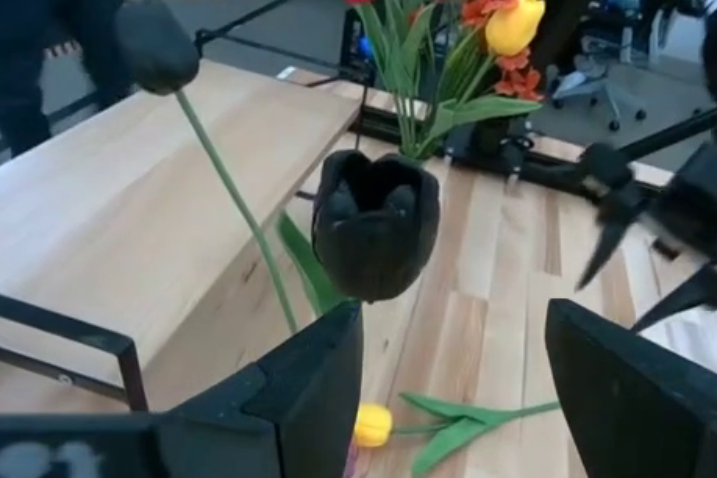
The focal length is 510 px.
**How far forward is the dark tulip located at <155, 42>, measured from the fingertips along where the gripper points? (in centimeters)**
Roughly 17 cm ahead of the tips.

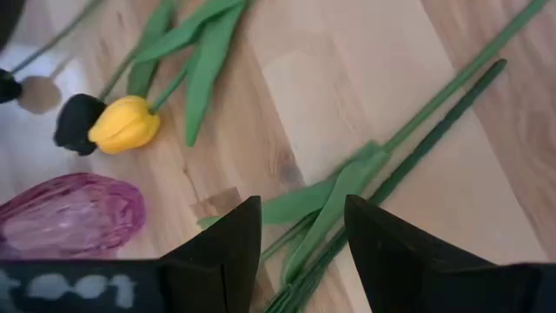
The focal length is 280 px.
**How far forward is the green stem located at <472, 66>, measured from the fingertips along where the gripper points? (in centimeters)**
Roughly 4 cm ahead of the tips.

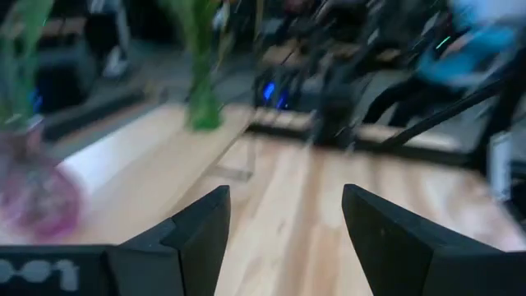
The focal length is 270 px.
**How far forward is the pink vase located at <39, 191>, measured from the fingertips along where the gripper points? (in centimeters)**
Roughly 10 cm ahead of the tips.

